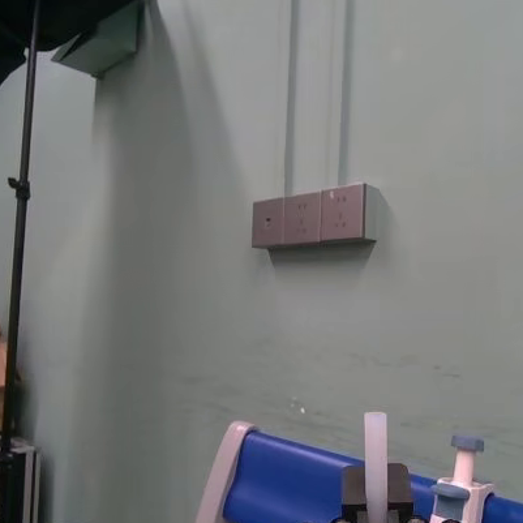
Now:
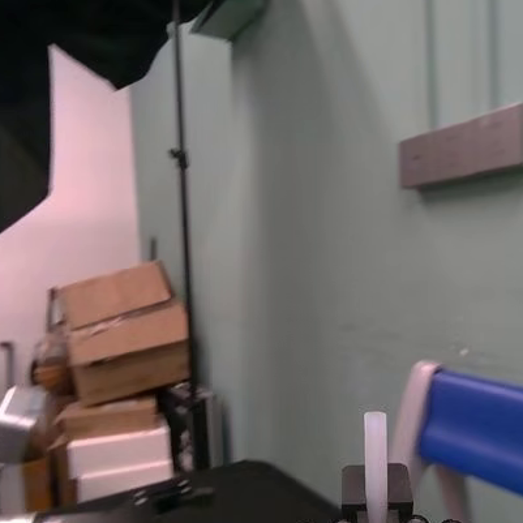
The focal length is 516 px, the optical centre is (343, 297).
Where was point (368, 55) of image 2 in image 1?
[233, 117]
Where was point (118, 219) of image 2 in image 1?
out of view
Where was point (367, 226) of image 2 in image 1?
[218, 280]
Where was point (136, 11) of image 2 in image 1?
out of view
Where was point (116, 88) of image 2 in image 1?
out of view
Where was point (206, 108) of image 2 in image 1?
[62, 140]
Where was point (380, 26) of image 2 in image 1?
[246, 93]
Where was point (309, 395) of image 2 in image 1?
[144, 452]
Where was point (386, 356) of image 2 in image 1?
[227, 413]
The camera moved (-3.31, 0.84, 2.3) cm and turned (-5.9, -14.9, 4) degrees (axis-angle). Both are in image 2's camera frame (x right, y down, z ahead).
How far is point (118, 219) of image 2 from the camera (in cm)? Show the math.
In image 1: out of view, so can't triangulate
Estimated depth: about 257.5 cm
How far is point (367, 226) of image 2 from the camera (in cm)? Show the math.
In image 1: (218, 280)
Lens distortion: small
Without the rotation = (218, 280) rotated by (5.9, 14.9, -4) degrees = (351, 231)
Parallax in x = 351 - 367 = -16 px
Pixels from centre = 351 - 343 = 8 px
Depth = (focal length * move right - pixels from centre * move ahead) / parallax = (516 * (-3.31) - 8 * 2.3) / (-16) = (-1707.96 - 18.4) / (-16) = -1726.36 / (-16) = 107.9 cm
